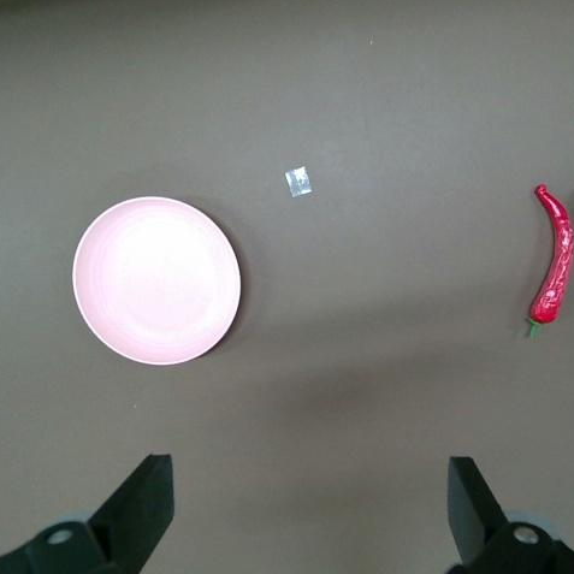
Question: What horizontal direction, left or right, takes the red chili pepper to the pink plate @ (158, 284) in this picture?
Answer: left

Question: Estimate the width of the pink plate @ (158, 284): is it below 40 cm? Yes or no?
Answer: yes

